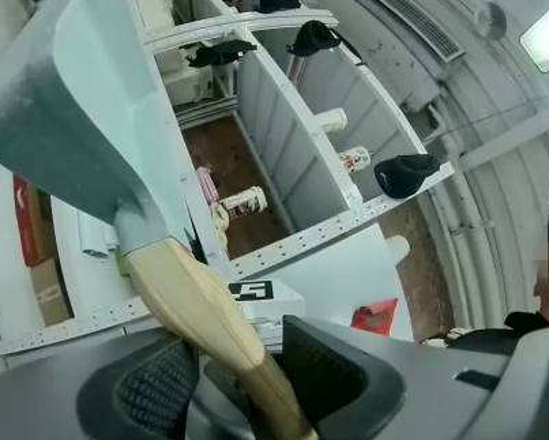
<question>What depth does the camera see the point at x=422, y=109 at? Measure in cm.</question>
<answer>Estimated at 129.5 cm.</answer>
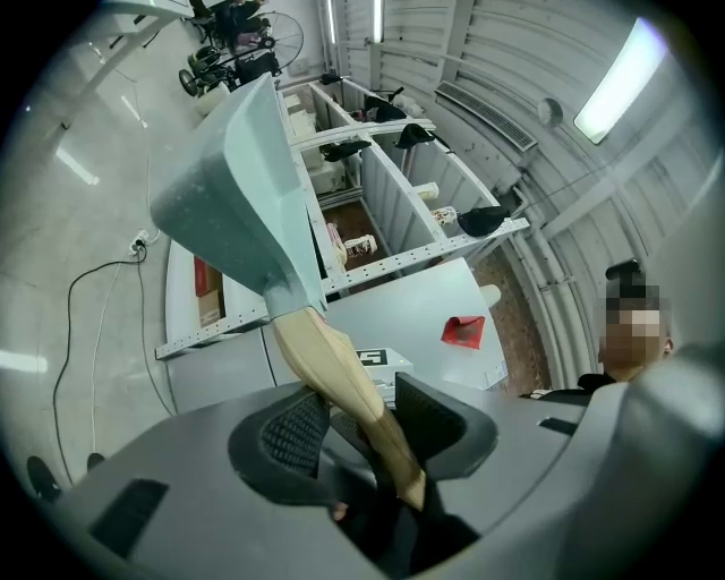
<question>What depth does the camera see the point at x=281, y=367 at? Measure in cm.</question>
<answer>Estimated at 57.3 cm.</answer>
